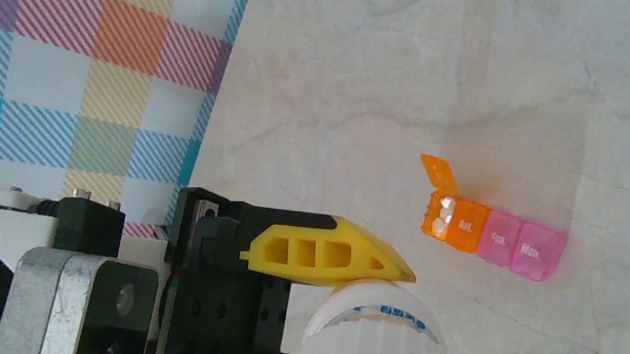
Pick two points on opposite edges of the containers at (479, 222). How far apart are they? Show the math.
Real size ≈ 11.4 cm
Edge pixels: (433, 195), (555, 269)
Size in the image = √((555 - 433)² + (269 - 195)²) = 143 px
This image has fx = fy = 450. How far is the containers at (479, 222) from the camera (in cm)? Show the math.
Distance from the camera = focal length · real size / size in the image = 450 · 11.4 / 143 = 35.9 cm
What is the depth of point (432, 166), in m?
0.356
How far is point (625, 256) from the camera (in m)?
0.300
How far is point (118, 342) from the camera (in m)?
0.139
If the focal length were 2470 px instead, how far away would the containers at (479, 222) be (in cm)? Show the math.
Distance from the camera = focal length · real size / size in the image = 2470 · 11.4 / 143 = 196.9 cm
